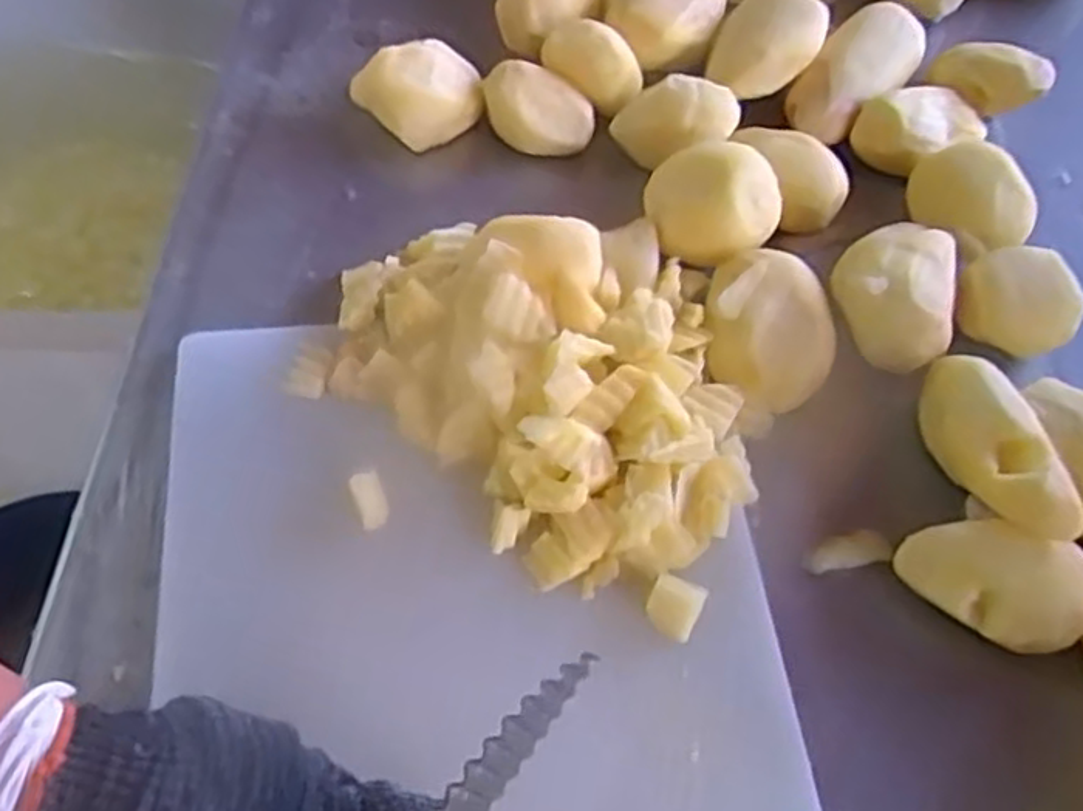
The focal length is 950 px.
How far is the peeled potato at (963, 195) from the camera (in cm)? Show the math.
Edges: (904, 199), (1037, 199)
Actual span ≈ 7.2 cm
Span in the image = 1037 − 904 = 133 px
Distance = focal length × actual span ÷ span in the image = 950 × 7.2 ÷ 133 = 51.4 cm
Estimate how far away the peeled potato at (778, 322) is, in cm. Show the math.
Edges: (774, 249), (775, 414)
Actual span ≈ 8.2 cm
Span in the image = √((775 − 774)² + (414 − 249)²) = 165 px
Distance = focal length × actual span ÷ span in the image = 950 × 8.2 ÷ 165 = 47.2 cm
